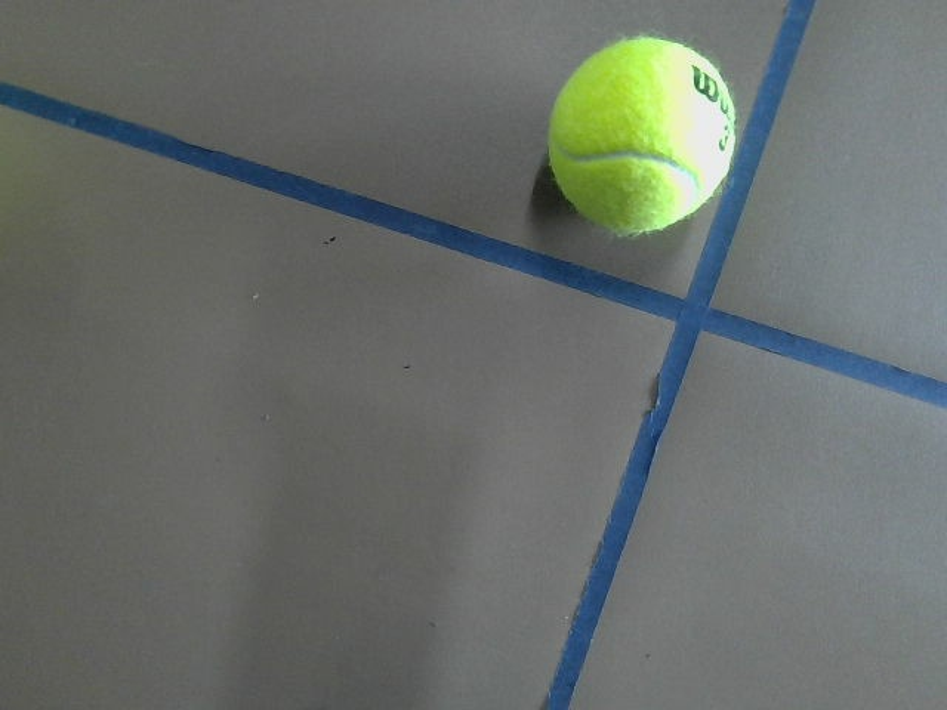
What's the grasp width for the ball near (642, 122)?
I'd put it at 6.5cm.
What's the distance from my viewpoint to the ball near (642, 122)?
About 22.9cm from the camera.
